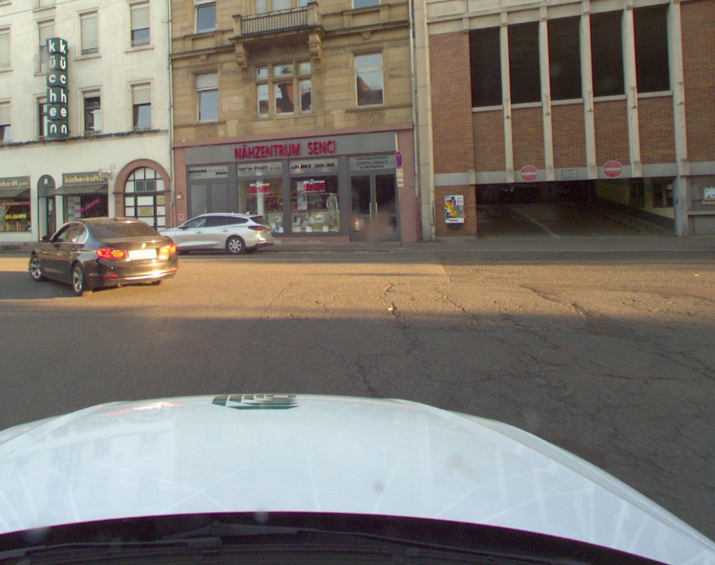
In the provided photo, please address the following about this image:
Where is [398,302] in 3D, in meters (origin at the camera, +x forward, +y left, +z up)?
(7.86, -0.50, -0.26)

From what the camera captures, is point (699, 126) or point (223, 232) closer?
point (223, 232)

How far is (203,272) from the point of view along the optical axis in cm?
1166

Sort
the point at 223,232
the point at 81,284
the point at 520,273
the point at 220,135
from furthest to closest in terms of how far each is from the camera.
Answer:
the point at 220,135
the point at 223,232
the point at 520,273
the point at 81,284

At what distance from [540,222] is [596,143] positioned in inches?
202

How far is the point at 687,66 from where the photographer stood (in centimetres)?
1931

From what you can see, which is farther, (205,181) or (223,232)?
(205,181)

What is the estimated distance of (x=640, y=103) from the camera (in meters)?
19.5

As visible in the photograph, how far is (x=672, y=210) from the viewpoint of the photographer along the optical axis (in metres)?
21.3

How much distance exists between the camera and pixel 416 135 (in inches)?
803

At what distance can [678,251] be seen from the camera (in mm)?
16376

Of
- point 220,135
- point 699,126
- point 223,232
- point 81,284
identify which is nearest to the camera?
point 81,284

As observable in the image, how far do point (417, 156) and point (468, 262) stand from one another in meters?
8.19

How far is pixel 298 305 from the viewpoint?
7.75 metres

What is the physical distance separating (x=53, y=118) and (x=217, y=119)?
8.10 meters

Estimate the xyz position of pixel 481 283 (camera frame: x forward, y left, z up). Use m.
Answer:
(9.83, -2.05, 0.03)

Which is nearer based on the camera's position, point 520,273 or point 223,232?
point 520,273

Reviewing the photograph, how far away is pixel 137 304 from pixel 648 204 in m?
21.6

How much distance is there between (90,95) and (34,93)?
329 cm

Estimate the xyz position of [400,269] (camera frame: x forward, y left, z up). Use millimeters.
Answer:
(11717, -827, 304)

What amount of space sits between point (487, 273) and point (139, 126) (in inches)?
757

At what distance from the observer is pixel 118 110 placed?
21906mm

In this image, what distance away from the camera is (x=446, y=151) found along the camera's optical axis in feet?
67.1
